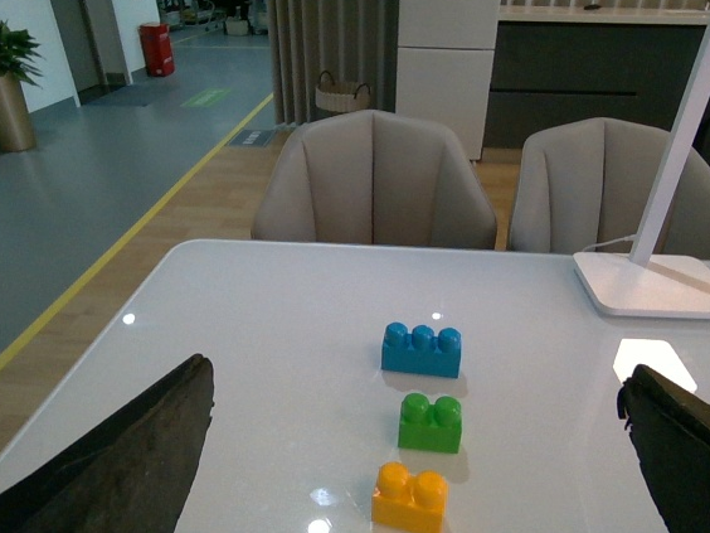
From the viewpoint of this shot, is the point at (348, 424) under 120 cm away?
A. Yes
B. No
A
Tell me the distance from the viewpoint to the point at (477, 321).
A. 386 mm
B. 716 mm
B
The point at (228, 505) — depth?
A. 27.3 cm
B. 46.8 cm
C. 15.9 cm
B
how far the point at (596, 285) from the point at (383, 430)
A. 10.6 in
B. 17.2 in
B
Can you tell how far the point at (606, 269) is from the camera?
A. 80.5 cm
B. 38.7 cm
A
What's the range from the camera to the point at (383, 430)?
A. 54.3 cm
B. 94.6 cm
A
